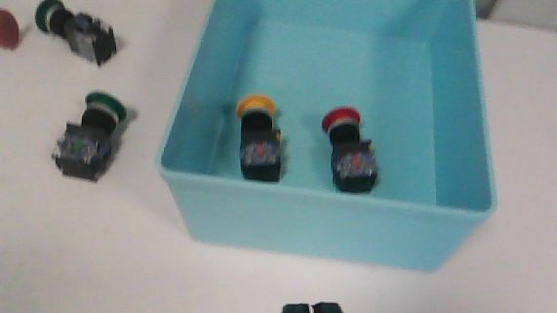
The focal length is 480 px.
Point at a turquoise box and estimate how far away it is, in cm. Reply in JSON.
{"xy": [397, 60], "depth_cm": 54.8}
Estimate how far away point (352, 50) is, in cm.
55.2
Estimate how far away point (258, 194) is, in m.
0.329
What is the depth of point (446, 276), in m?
0.412
